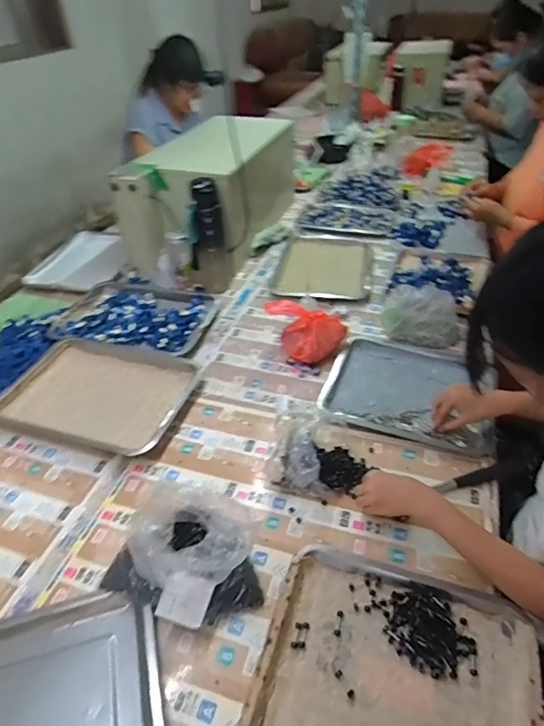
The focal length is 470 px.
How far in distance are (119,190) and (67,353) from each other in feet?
1.397

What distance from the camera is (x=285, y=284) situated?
1232 millimetres

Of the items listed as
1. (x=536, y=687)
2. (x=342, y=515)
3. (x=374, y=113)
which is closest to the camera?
(x=536, y=687)

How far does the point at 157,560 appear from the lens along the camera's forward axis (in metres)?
0.580

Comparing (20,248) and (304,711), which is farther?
(20,248)

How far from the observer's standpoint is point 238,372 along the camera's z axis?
3.186 feet

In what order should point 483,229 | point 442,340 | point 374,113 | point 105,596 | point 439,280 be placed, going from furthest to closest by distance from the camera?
point 374,113 → point 483,229 → point 439,280 → point 442,340 → point 105,596

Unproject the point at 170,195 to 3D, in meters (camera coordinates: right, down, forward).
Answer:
(-0.255, -0.420, 1.163)

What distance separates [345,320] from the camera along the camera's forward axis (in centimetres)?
110.7

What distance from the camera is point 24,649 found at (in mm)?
573

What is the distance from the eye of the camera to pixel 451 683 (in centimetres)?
54.3

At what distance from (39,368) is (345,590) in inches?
28.85

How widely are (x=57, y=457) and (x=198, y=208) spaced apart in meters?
0.628

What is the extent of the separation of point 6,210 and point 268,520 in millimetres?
2205

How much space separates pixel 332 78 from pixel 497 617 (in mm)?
2558

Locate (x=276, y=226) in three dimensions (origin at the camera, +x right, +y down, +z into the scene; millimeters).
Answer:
(15, -404, 1383)

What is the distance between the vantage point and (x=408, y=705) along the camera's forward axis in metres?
0.530

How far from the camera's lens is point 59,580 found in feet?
2.133

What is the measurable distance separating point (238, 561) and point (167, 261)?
814 mm

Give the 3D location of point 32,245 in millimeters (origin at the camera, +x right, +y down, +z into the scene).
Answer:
(-1242, -608, 2417)

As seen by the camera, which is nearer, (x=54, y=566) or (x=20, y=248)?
(x=54, y=566)

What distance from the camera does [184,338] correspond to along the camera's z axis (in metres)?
1.027
